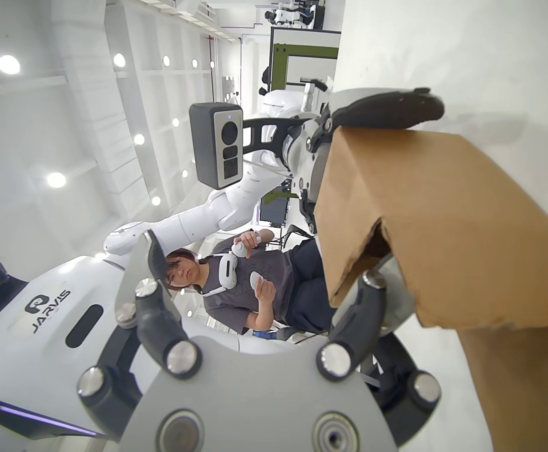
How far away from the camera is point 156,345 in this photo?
0.205 ft

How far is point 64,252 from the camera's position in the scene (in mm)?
3699

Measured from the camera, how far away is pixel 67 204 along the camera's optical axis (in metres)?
3.724

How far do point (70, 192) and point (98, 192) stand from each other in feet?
1.701

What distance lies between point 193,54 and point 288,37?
663.4 cm

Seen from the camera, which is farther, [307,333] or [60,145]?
[60,145]

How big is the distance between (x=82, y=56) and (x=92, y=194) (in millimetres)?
2661

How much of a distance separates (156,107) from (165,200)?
98.21 inches

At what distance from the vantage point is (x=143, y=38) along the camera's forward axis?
4464mm

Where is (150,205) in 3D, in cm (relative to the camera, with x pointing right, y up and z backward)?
(-310.6, 33.4, -538.8)

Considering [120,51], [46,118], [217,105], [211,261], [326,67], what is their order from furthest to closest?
[120,51], [46,118], [211,261], [326,67], [217,105]

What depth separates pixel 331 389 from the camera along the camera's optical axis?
5.0 cm

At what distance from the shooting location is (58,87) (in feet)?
11.028

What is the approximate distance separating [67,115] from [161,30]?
3278 millimetres

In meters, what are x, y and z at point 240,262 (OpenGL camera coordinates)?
(-0.129, -0.212, -0.973)

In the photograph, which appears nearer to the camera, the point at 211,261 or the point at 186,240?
the point at 186,240

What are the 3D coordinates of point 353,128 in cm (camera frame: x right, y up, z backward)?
(4.8, 5.0, -11.1)

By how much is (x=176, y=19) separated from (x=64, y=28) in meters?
3.119

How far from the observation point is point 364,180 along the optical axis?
78 millimetres

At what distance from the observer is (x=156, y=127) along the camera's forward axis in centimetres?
531.7

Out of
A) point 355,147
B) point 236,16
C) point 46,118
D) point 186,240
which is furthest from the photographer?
point 236,16

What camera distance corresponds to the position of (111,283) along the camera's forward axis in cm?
36.3

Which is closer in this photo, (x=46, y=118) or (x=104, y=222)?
(x=46, y=118)
